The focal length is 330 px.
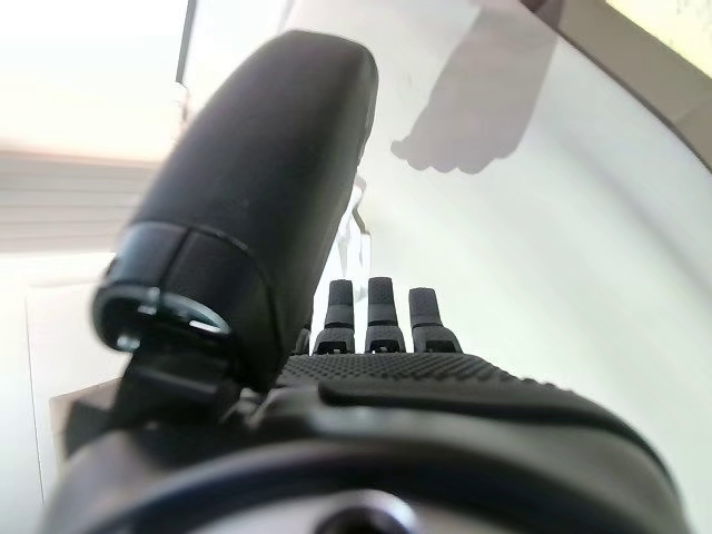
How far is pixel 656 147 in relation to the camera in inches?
12.07

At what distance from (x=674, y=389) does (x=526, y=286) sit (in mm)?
117

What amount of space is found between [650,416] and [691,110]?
31.9 cm

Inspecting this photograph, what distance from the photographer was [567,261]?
0.943 feet

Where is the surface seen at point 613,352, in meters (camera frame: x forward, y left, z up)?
(0.257, -0.216, -0.066)

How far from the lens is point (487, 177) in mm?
334

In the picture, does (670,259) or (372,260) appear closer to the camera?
(670,259)

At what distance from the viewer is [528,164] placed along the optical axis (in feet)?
1.056

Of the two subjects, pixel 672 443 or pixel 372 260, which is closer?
pixel 672 443

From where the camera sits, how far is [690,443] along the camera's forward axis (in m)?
0.223

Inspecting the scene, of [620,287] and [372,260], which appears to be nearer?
[620,287]

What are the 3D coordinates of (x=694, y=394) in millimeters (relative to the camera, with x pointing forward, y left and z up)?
(229, -252, -89)

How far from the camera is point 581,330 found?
0.270 m

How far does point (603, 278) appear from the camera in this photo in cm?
27.3

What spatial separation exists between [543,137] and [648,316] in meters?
0.181

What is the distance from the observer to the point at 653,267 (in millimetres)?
262

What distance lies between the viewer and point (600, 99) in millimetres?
336

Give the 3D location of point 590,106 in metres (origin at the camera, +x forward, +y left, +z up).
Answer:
(0.334, -0.258, 0.157)

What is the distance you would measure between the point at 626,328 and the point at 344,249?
10.99 inches

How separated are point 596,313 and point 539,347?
0.165 feet

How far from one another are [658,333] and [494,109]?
245 millimetres
